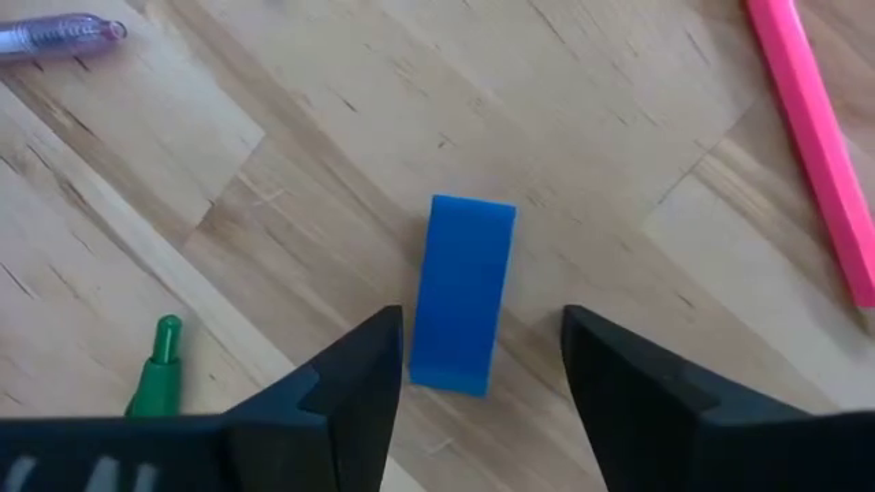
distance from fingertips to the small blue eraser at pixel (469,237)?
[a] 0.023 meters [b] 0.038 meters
[a]
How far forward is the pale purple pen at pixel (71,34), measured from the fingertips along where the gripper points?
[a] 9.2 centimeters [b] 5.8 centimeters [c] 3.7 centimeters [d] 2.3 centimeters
[c]
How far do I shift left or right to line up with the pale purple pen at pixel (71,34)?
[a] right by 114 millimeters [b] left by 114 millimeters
[b]
